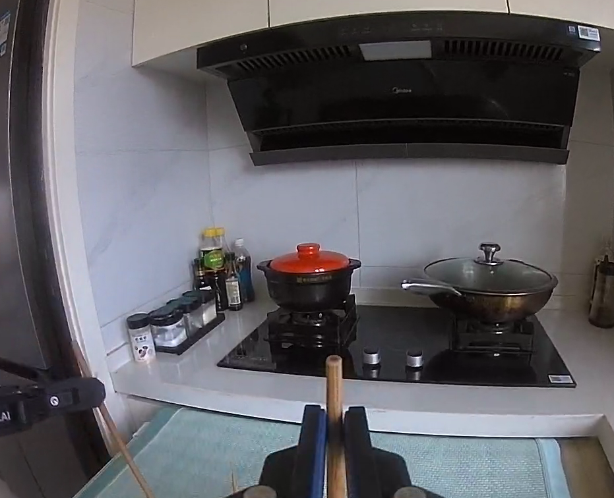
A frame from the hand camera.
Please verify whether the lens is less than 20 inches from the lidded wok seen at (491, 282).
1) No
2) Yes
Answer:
1
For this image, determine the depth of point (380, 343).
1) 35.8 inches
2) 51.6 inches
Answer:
1
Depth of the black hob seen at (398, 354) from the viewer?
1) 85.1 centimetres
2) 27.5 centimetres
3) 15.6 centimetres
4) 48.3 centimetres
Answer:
1
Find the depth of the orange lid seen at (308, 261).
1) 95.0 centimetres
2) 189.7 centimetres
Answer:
1
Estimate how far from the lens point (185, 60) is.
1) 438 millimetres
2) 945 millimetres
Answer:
2
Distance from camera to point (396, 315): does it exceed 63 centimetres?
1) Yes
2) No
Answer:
1
